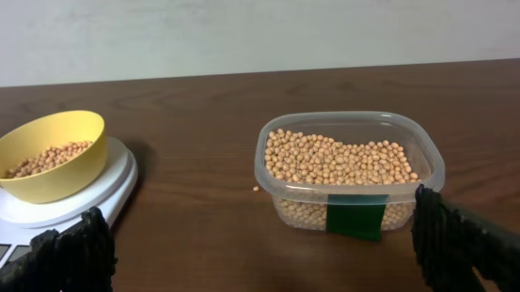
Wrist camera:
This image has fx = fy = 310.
what's the forward distance to the bowl at [77, 126] from the fingertips along the gripper's pointing direction
No need to be exact. Spell it out. twenty-six centimetres
Is the bowl at [77, 126] left or right of the robot hand? left
